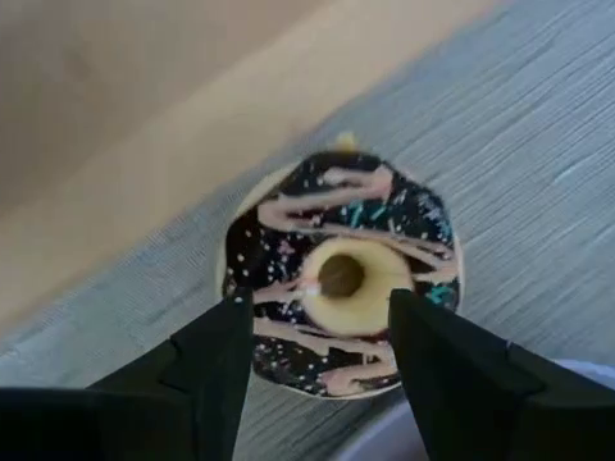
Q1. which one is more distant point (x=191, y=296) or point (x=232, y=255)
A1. Farther: point (x=191, y=296)

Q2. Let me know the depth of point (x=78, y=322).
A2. Roughly 13.7 centimeters from the viewpoint.

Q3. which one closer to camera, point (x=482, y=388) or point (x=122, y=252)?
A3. Point (x=482, y=388) is closer to the camera.

